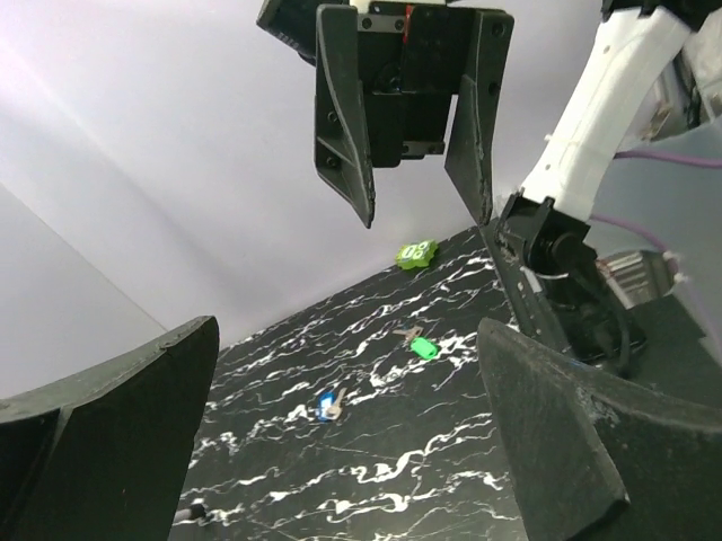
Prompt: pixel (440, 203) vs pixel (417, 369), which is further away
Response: pixel (440, 203)

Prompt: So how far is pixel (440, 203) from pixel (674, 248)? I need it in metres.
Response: 0.359 meters

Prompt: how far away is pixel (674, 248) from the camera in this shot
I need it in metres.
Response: 0.507 meters

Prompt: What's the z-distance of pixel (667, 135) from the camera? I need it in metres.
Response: 0.654 meters

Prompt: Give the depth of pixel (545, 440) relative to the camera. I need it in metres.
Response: 0.099 meters

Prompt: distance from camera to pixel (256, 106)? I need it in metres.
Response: 0.688 meters

